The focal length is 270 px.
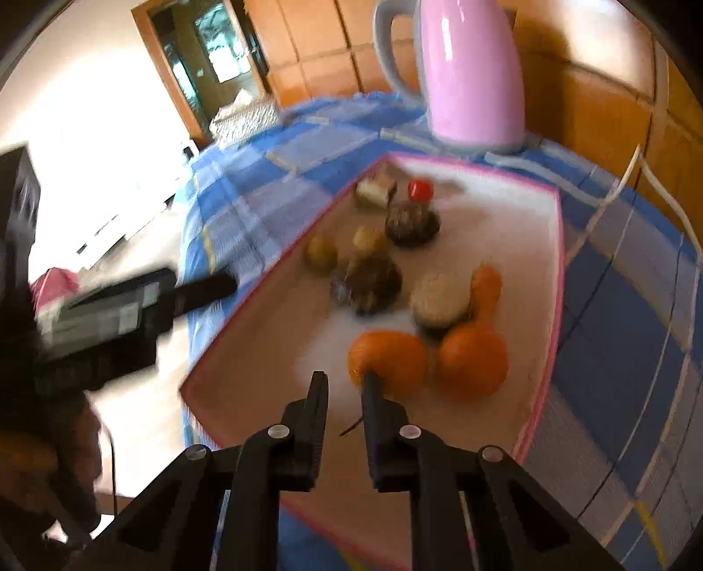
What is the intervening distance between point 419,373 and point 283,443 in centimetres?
7.6

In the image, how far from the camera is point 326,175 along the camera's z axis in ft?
1.082

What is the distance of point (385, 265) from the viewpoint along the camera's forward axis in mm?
172

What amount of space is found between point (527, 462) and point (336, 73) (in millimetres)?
993

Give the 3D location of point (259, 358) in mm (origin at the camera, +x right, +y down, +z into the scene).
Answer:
(-63, 49, 173)

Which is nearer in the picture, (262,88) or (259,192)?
(259,192)

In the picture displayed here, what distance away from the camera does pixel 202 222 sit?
1.113 feet

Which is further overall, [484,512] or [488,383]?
[488,383]

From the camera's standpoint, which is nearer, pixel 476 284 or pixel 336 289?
pixel 476 284

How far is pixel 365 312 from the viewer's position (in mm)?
165

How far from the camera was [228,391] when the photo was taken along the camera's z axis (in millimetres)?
161

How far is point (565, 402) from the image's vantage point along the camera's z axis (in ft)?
0.371

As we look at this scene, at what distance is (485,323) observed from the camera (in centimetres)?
14.6

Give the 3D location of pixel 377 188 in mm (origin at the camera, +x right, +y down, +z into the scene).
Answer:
(23, -86, 228)

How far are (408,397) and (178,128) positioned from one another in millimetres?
2637

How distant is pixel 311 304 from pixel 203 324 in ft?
0.360

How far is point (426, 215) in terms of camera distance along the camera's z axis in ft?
0.641

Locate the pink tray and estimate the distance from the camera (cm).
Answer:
[556,281], 13.5 cm
